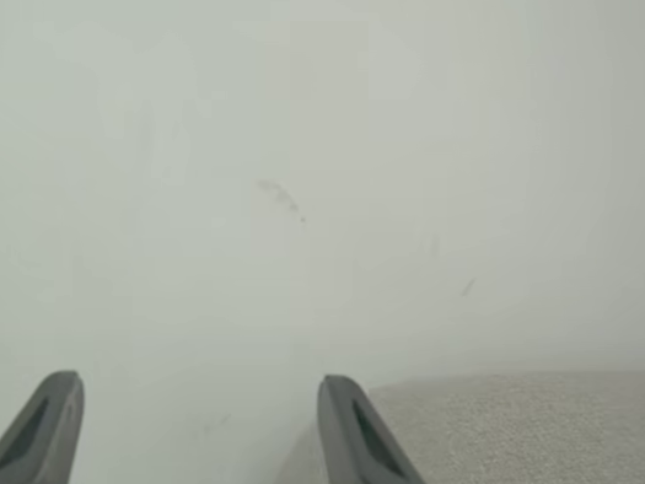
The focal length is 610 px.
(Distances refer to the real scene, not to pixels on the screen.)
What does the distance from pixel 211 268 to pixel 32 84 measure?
7.74 inches

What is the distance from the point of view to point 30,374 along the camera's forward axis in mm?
506

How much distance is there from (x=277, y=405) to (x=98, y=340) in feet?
0.582

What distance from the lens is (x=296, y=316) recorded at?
0.526 m

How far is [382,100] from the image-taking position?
0.484 meters

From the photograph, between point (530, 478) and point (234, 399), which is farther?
point (234, 399)

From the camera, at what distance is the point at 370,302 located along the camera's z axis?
532mm

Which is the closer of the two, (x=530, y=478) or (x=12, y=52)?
(x=530, y=478)

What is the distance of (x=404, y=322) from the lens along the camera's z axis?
54.2 centimetres

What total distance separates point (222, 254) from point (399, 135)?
16.5 centimetres

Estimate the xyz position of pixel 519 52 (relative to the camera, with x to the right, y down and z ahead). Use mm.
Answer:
(136, -133, 488)

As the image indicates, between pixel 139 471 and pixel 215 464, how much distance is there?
0.257 ft

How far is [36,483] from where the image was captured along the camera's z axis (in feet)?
0.238

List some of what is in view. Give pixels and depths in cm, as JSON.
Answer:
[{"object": "pale wall", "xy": [162, 108], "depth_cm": 46.1}]

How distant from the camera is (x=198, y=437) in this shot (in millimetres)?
550

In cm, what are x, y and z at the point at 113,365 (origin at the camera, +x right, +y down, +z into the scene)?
(-19.1, 11.0, 51.6)

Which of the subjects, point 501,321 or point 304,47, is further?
point 501,321

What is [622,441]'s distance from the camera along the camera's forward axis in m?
0.320
